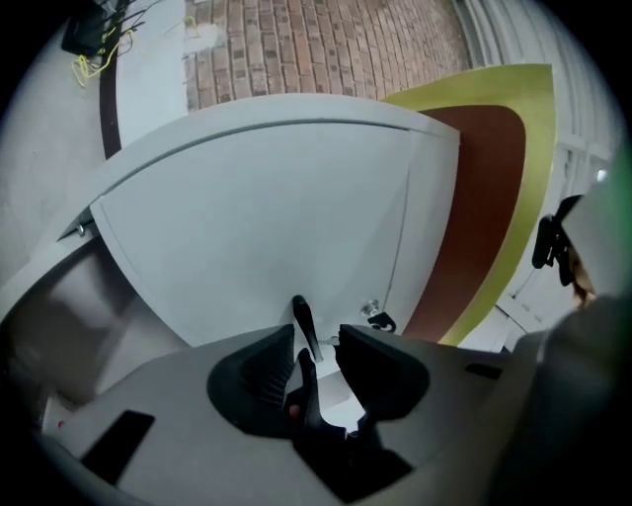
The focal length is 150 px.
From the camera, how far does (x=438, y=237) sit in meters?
0.129

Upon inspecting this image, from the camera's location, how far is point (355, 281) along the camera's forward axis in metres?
0.111

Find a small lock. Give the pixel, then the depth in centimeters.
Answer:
(371, 310), 13.4 centimeters

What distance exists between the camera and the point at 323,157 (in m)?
0.062

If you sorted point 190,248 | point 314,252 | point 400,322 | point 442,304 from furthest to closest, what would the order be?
point 400,322 > point 442,304 > point 314,252 > point 190,248

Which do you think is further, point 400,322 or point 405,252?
point 400,322

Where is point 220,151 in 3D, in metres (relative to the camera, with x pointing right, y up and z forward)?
(-0.038, 0.040, 0.047)

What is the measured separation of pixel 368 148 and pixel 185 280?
121mm

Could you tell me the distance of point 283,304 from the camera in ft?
0.321

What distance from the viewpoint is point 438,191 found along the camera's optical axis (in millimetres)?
98

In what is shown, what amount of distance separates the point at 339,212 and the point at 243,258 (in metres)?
0.056

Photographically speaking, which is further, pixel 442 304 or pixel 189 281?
pixel 442 304

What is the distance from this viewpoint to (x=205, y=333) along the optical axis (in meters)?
0.088

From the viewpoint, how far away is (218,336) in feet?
0.304

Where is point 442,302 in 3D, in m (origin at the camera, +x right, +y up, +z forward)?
(0.162, -0.064, 0.150)

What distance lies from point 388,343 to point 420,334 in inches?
8.30

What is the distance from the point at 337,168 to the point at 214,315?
11.4cm

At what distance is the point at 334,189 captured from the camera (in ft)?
0.235
